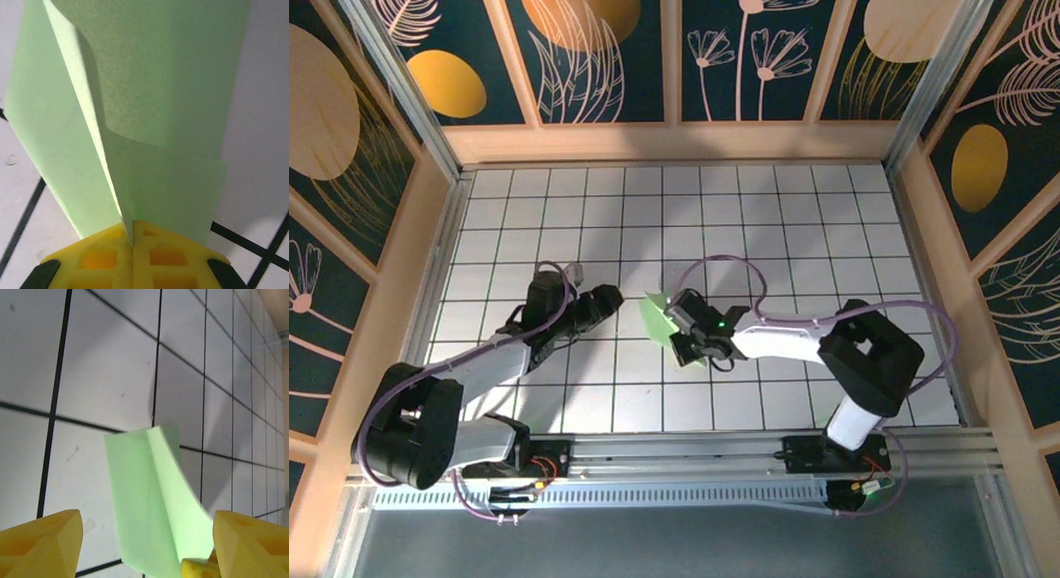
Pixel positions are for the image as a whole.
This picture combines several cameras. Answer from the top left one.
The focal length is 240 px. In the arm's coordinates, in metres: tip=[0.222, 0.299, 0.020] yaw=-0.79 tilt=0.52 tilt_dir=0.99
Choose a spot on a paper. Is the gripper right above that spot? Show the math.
Paper: at (164, 90)
Going straight down, the gripper lands at: (134, 226)
Offset right in the image: about 0.013 m
Offset up in the image: about 0.057 m
Image right, in the arm's axes = (cos(yaw), sin(yaw)) = (cos(-0.79), sin(-0.79)) = (0.704, -0.710)
Image up, in the arm's axes = (-sin(yaw), cos(yaw)) = (0.710, 0.704)
Move = offset right * image right + offset up * image up = 0.013 * (0.704, -0.710) + 0.057 * (0.710, 0.704) = (0.050, 0.031) m
Target = tip + move = (0.222, 0.299) + (0.050, 0.031) = (0.272, 0.330) m
Distance to move = sqrt(0.050^2 + 0.031^2) = 0.059 m
Lined up (within 0.02 m)? 0.059 >= 0.02, so no
